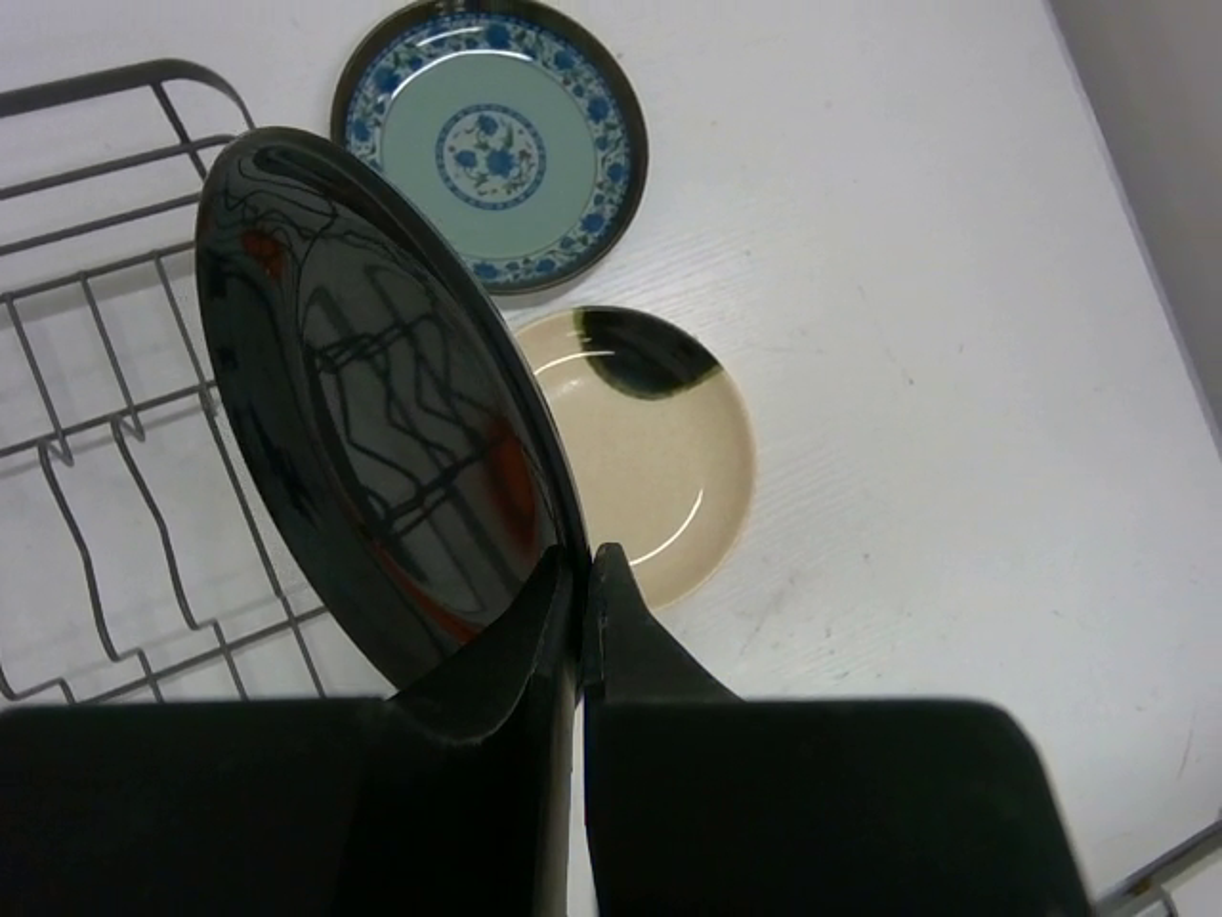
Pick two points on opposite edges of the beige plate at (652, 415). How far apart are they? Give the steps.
True size ≈ 14.3 cm
Edge pixels: (608, 308), (704, 577)
Apparent size = √((704 − 608)² + (577 − 308)²) = 286 px
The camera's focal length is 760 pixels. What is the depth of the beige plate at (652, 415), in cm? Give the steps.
Depth = focal length × true size ÷ apparent size = 760 × 14.3 ÷ 286 = 38.0 cm
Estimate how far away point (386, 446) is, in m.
0.178
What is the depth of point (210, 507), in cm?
34.3
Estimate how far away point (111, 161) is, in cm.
34.4
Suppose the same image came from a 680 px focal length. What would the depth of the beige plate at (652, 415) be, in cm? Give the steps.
Depth = focal length × true size ÷ apparent size = 680 × 14.3 ÷ 286 = 34.0 cm
